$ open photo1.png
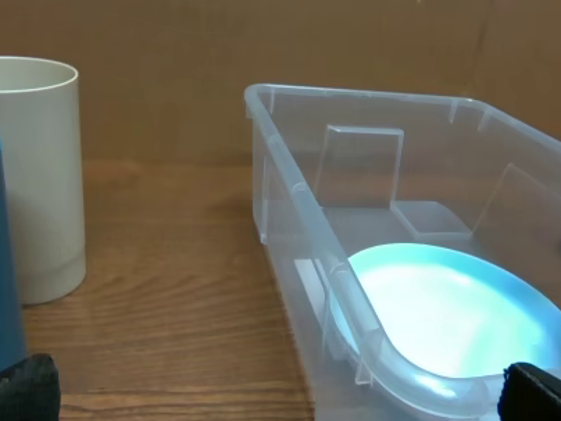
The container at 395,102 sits 46 centimetres from the camera.
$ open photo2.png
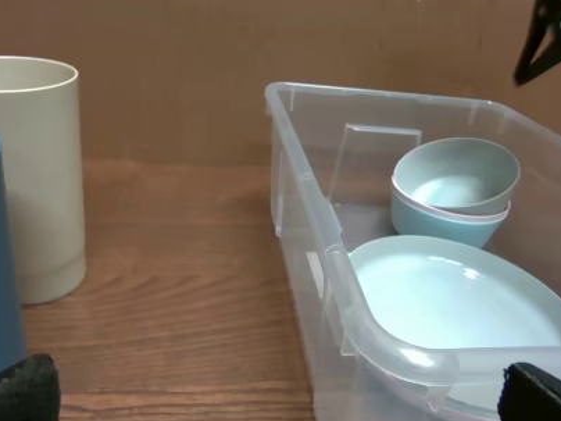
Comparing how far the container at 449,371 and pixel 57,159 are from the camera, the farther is pixel 57,159.
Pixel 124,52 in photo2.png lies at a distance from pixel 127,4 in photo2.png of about 5 centimetres.
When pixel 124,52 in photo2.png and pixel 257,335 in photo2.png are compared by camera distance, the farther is pixel 124,52 in photo2.png.
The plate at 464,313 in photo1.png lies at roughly 36 centimetres from the camera.
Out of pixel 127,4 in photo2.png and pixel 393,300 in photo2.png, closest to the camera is pixel 393,300 in photo2.png.
